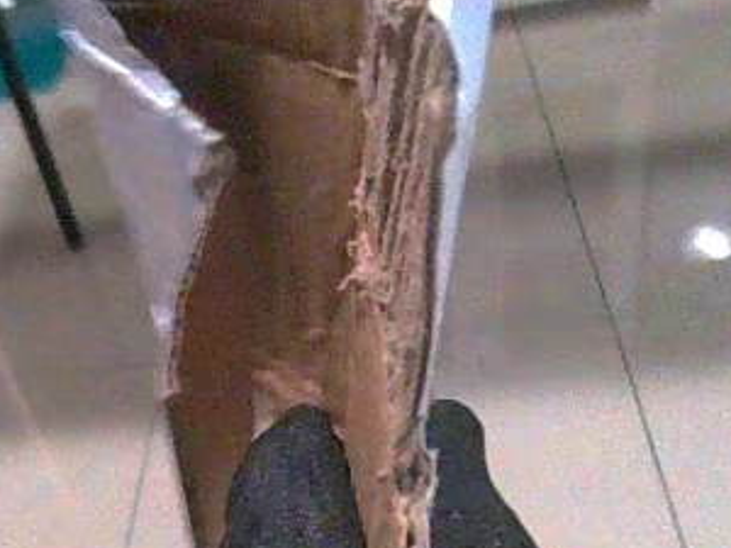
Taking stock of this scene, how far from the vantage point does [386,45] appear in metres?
0.070

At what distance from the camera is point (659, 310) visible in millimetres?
1142

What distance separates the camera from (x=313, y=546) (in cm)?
6.6

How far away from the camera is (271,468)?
0.075 metres

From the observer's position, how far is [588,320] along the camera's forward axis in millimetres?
1148
